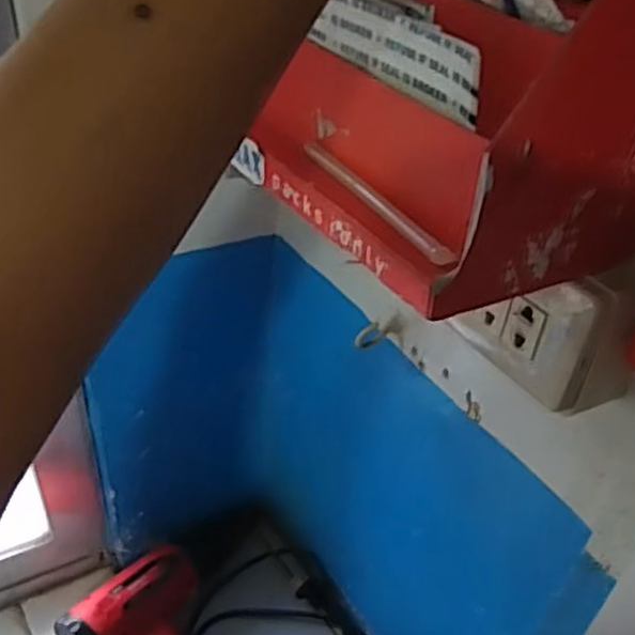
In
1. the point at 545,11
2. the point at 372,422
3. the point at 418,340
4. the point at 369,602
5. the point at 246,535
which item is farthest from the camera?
the point at 246,535

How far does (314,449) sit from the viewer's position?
0.740 metres

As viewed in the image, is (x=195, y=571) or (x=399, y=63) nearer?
(x=399, y=63)

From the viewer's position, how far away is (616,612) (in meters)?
0.344

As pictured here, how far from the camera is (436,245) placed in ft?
1.020

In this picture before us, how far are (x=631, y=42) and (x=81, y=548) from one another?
0.717 meters

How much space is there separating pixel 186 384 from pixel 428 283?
1.566ft

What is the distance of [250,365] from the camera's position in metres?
0.753

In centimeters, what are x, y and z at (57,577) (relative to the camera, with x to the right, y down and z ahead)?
(-29.5, 29.3, 78.2)

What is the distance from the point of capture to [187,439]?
770 mm

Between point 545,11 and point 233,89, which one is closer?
point 233,89

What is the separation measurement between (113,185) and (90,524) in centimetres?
65.2

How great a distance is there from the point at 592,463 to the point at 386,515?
10.65 inches

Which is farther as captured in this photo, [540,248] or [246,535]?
[246,535]

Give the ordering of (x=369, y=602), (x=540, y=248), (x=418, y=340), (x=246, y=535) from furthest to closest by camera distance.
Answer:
1. (x=246, y=535)
2. (x=369, y=602)
3. (x=418, y=340)
4. (x=540, y=248)

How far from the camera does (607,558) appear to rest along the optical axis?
38.4 cm

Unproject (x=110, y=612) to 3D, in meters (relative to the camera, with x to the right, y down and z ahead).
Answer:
(-0.209, 0.295, 0.688)

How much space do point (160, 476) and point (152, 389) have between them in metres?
0.114

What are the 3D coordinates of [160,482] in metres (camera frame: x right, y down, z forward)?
(-0.172, 0.182, 0.778)

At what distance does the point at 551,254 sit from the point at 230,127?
16.3cm

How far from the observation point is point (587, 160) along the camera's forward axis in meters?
0.303

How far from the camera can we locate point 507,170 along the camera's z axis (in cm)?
28.2

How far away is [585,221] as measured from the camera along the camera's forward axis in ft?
1.063
